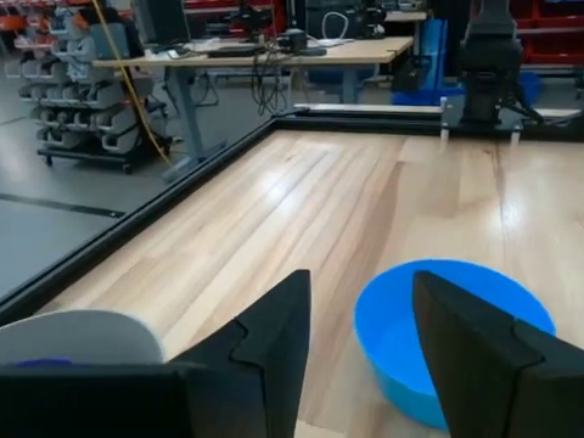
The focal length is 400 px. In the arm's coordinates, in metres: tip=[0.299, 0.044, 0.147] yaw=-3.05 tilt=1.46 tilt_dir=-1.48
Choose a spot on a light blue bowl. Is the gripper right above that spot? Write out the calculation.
Light blue bowl: at (391, 335)
Going straight down, the gripper lands: below the picture
Offset right in the picture ≈ 0.031 m
Offset up in the picture ≈ 0.137 m
Picture right, in the arm's axes = (cos(yaw), sin(yaw)) = (cos(-3.05), sin(-3.05)) = (-0.996, -0.091)
Picture up, in the arm's axes = (-sin(yaw), cos(yaw)) = (0.091, -0.996)
Move = offset right * picture right + offset up * picture up = 0.031 * (-0.996, -0.091) + 0.137 * (0.091, -0.996) = (-0.018, -0.139) m
Goal = tip + move = (0.299, 0.044) + (-0.018, -0.139) = (0.281, -0.095) m
Length of the move = sqrt((-0.018)^2 + (-0.139)^2) = 0.140 m
Lined up (within 0.02 m)? 0.140 >= 0.02, so no
